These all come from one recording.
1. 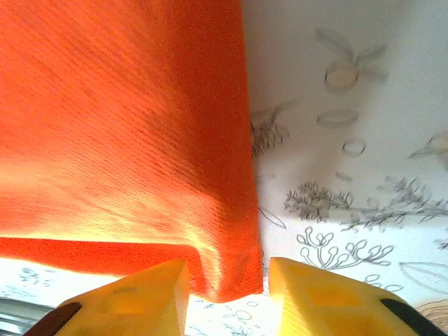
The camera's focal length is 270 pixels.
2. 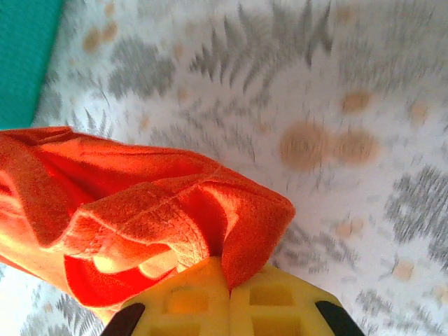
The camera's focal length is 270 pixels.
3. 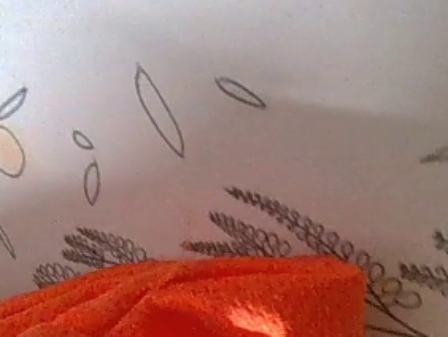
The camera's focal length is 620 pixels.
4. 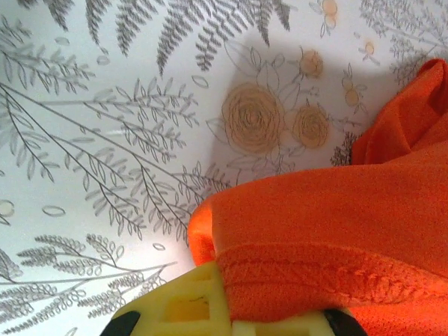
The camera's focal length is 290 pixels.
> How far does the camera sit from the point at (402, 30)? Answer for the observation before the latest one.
2.6 inches
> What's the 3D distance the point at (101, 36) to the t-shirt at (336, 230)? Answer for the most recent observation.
5.0 inches
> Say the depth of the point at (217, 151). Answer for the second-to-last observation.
3.3 inches
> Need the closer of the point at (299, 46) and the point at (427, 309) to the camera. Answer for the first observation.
the point at (299, 46)
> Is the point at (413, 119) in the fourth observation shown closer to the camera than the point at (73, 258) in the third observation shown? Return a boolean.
false
